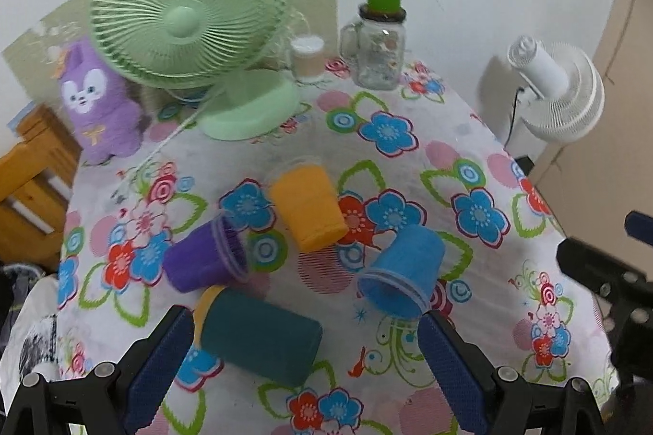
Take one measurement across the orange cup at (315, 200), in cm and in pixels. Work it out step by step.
Actual span ≈ 6.0 cm
Edge pixels: (282, 218), (334, 191)
Span in pixels = √((334 − 282)² + (218 − 191)²) = 59 px
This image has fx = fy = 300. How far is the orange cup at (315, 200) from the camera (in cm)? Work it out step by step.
Depth = focal length × actual span ÷ span in pixels = 300 × 6.0 ÷ 59 = 30.5 cm
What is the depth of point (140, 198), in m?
0.382
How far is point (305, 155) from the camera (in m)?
0.388
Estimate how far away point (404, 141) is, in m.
0.386
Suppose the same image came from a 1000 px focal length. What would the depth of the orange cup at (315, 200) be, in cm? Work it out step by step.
Depth = focal length × actual span ÷ span in pixels = 1000 × 6.0 ÷ 59 = 101.7 cm
